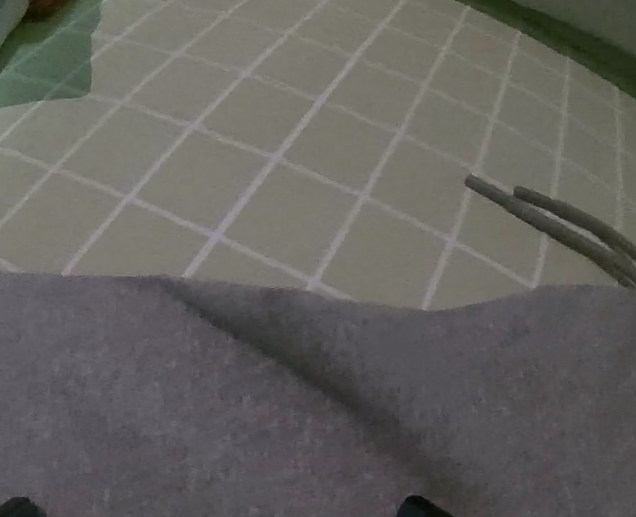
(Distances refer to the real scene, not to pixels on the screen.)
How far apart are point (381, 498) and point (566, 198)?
6.54 inches

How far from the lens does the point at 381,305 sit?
0.182 meters

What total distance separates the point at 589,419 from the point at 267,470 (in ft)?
0.381

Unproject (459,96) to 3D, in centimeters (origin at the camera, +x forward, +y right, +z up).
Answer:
(26.1, 7.4, 8.3)

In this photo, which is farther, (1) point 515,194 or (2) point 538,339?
(1) point 515,194

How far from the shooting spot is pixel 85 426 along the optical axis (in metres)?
0.143

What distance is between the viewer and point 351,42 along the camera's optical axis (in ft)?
0.894

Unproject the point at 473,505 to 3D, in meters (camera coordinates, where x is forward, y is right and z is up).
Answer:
(0.148, 0.051, -0.072)

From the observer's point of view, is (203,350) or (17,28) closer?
(203,350)

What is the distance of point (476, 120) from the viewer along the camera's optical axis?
25.2cm

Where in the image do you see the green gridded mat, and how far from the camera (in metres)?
[290, 101], 0.236 metres

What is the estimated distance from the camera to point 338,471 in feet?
0.481

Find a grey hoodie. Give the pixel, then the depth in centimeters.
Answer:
(144, 392), 15.2 centimeters

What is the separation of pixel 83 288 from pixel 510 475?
0.504ft

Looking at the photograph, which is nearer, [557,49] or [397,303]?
[397,303]

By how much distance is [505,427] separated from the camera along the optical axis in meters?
0.165

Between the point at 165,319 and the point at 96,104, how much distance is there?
11.6 centimetres

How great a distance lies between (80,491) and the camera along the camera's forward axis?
0.131 meters

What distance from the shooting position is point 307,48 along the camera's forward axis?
0.862ft
